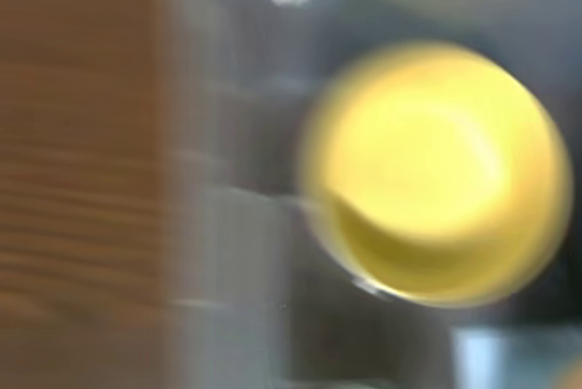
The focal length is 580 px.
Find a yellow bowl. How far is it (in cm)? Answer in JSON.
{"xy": [437, 182], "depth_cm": 31.5}
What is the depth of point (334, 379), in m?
0.336
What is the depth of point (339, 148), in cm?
28.6
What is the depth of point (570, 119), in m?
0.350
